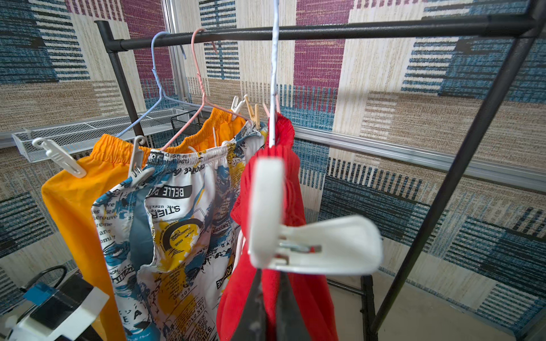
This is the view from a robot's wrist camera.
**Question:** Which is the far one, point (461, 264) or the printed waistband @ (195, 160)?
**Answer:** point (461, 264)

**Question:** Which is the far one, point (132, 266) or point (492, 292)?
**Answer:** point (492, 292)

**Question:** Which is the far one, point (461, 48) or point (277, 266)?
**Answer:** point (461, 48)

